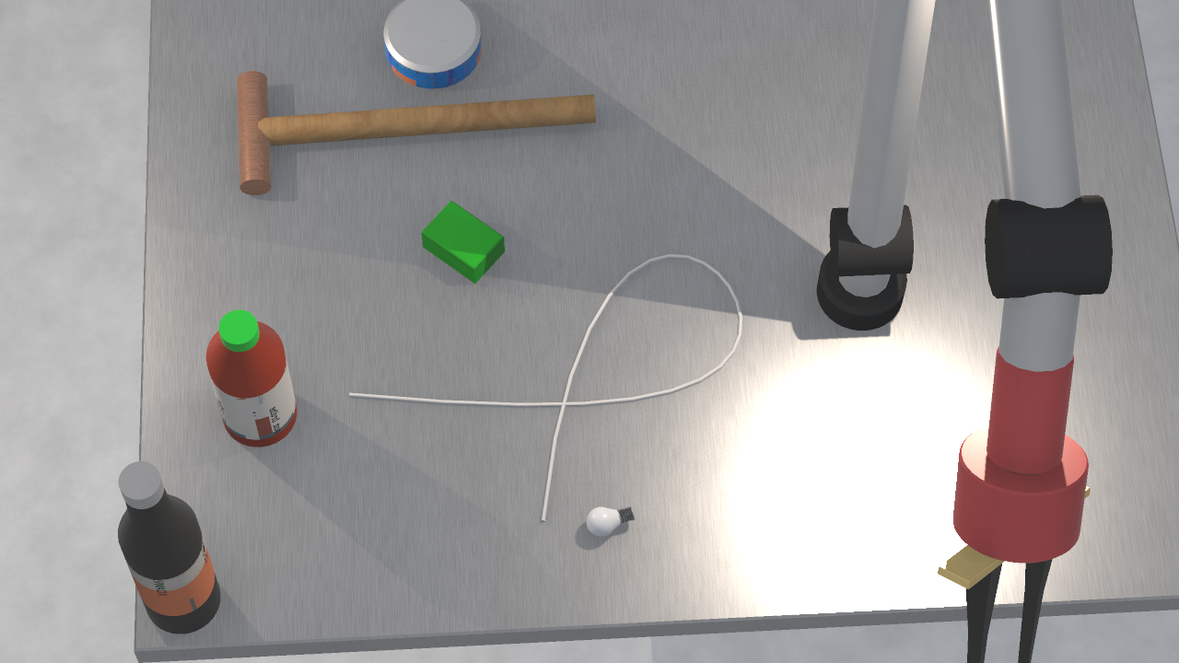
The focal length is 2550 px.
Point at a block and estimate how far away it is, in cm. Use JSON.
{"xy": [462, 241], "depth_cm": 214.1}
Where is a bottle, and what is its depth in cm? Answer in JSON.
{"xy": [166, 552], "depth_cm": 187.7}
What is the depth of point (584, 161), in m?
2.210
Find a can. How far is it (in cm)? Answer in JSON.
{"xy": [432, 42], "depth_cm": 222.4}
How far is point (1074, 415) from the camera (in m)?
2.102
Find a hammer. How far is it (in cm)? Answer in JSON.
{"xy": [380, 123], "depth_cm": 219.9}
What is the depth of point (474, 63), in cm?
224.2
